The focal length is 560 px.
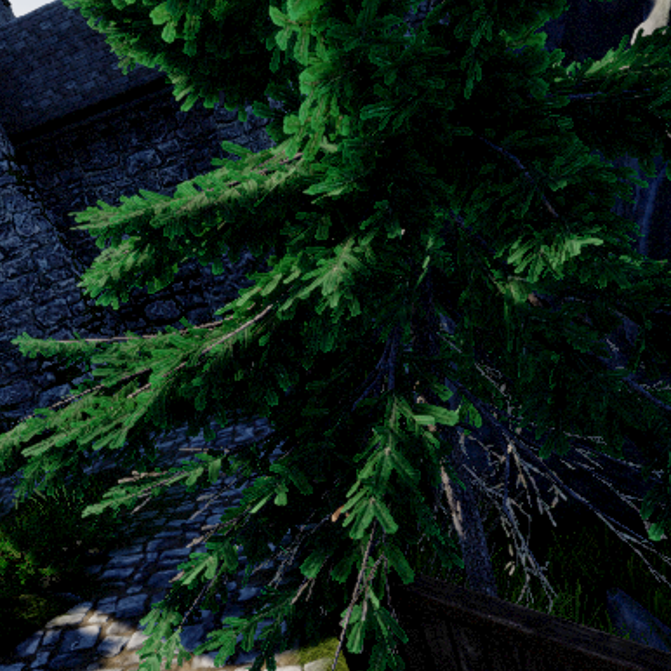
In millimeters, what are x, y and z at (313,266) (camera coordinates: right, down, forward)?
(-108, -299, 2507)

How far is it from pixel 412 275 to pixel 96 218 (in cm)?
228

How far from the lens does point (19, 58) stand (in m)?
15.5

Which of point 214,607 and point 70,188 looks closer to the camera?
point 214,607

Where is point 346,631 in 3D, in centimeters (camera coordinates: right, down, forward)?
(5, 148, 268)

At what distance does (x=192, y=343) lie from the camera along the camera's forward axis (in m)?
3.67

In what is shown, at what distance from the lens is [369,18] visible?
210 cm

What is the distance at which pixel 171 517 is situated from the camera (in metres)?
8.12

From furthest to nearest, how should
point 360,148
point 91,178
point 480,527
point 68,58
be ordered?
point 91,178 > point 68,58 > point 480,527 > point 360,148

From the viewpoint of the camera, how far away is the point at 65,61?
15394mm

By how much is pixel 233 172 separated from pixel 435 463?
6.46 ft

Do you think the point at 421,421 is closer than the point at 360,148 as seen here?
No

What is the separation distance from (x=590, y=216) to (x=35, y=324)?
15.9m

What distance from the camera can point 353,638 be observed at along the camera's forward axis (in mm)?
2505

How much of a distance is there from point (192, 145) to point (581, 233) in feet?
52.5

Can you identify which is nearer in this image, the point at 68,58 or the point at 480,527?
the point at 480,527

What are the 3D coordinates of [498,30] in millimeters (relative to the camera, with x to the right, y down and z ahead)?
(609, -1158, 2252)

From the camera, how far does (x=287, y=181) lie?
9.93ft

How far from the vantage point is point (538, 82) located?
104 inches

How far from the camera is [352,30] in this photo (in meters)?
2.12

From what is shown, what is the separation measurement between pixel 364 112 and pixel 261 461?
2.61 m

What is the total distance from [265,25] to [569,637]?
13.1ft

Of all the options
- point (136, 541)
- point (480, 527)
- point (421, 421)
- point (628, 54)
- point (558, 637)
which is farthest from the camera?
point (136, 541)
